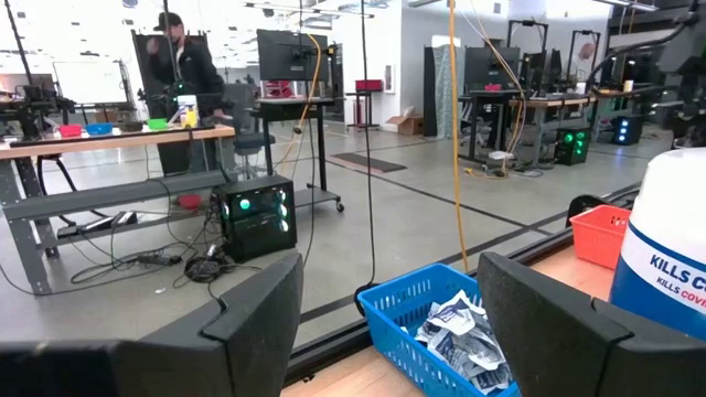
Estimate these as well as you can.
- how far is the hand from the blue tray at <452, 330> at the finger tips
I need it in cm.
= 21.7
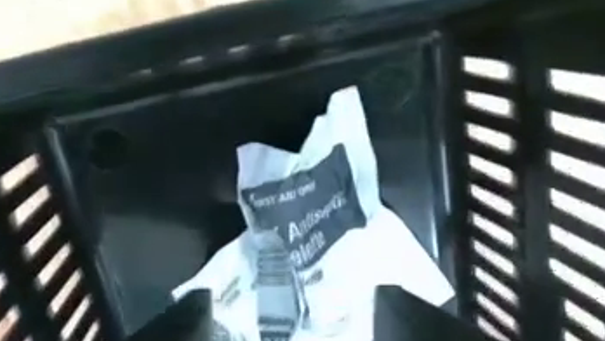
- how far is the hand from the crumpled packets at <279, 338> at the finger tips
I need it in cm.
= 2.5
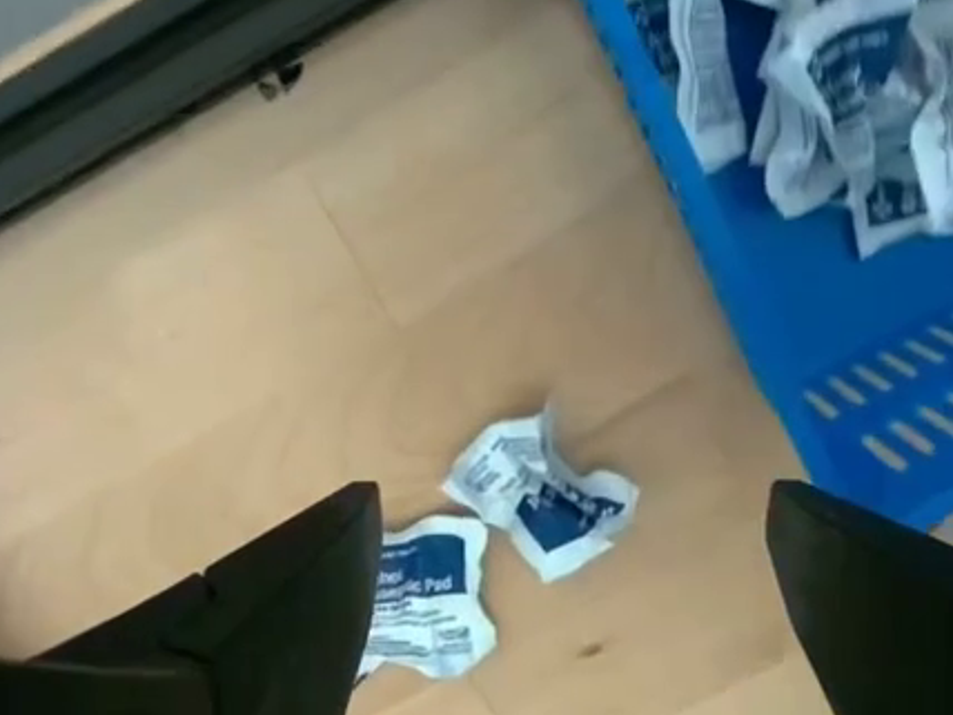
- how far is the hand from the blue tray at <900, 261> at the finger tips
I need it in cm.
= 12.5
